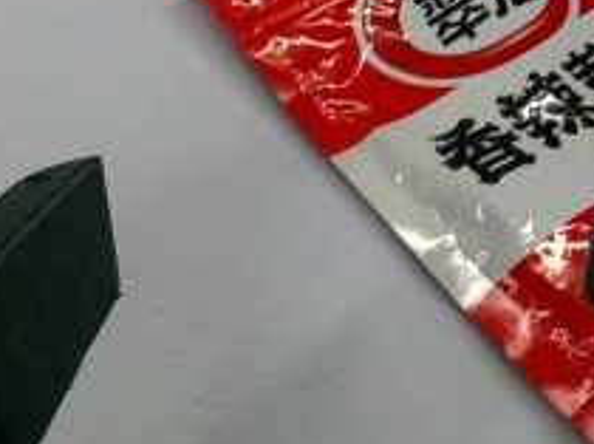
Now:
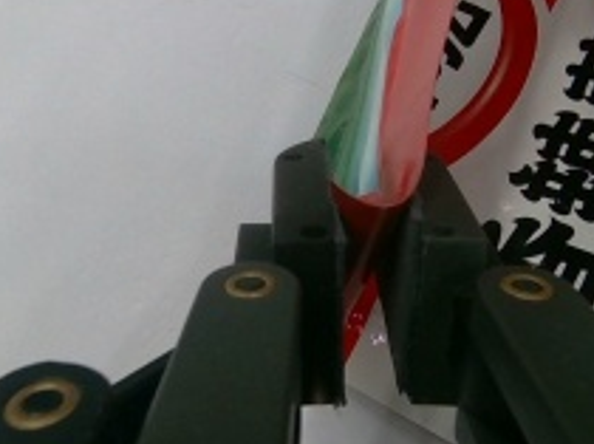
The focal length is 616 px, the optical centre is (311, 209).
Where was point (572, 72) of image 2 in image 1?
[572, 55]
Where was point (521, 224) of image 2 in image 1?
[488, 126]
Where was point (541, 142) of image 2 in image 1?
[529, 83]
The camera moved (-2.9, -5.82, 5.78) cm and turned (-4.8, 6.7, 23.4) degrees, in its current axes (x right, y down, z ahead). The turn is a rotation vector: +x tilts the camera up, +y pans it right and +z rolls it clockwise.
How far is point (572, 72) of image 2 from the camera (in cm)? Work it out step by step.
In image 1: (572, 55)
Lens distortion: small
With the camera's turn undone = (572, 55) rotated by (4.8, -6.7, -23.4) degrees = (408, -71)
Parallax in x = 408 - 572 = -164 px
Pixels from centre = 408 - 311 = 97 px
Depth = (focal length * move right - pixels from centre * move ahead) / parallax = (616 * (-2.9) - 97 * 5.78) / (-164) = (-1786.4 - 560.66) / (-164) = -2347.06 / (-164) = 14.3 cm
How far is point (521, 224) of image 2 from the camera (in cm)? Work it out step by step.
In image 1: (488, 126)
Lens distortion: small
With the camera's turn undone = (488, 126) rotated by (4.8, -6.7, -23.4) degrees = (359, 27)
Parallax in y = 27 - 224 = -197 px
Pixels from centre = 27 - 209 = -182 px
Depth = (focal length * move down - pixels from centre * move ahead) / parallax = (616 * (-5.82) - (-182) * 5.78) / (-197) = (-3585.12 - (-1051.96)) / (-197) = -2533.16 / (-197) = 12.9 cm
